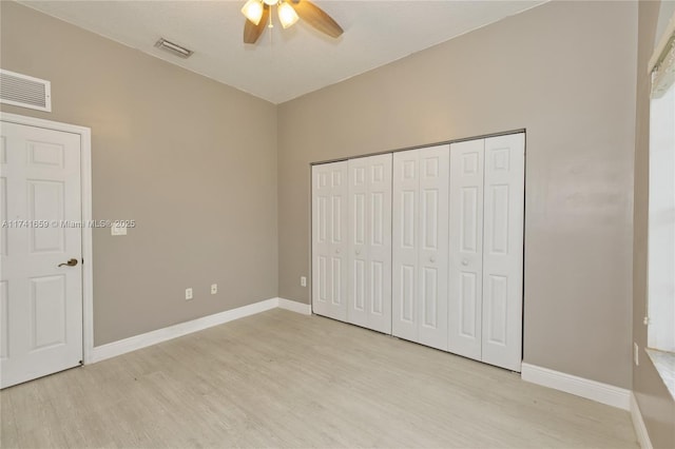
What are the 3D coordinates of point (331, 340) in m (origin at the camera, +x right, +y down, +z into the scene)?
(-0.06, 1.27, 3.28)

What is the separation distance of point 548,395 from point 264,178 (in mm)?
3856

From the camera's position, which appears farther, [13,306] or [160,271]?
[160,271]

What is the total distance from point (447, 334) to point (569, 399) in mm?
985

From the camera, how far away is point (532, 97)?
2.43 m

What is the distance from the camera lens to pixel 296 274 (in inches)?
168

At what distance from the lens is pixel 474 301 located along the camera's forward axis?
2.79 meters

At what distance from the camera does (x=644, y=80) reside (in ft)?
6.02

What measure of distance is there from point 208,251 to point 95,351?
4.60ft

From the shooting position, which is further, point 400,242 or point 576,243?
point 400,242

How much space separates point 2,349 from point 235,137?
2.92 meters

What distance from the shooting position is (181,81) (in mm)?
3396

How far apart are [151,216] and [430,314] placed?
122 inches

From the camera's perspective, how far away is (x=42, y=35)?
8.18 ft

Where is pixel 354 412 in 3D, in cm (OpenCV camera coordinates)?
(12, 130, 207)

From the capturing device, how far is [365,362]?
280 cm

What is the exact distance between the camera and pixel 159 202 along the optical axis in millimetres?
3250

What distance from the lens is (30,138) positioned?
2.44 m

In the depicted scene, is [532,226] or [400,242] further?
[400,242]

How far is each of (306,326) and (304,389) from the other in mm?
1364

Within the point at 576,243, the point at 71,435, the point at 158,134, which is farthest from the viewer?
the point at 158,134

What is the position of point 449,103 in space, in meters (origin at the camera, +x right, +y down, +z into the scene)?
(1.07, -1.15, 2.86)

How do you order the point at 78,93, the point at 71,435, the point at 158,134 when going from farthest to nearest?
the point at 158,134, the point at 78,93, the point at 71,435
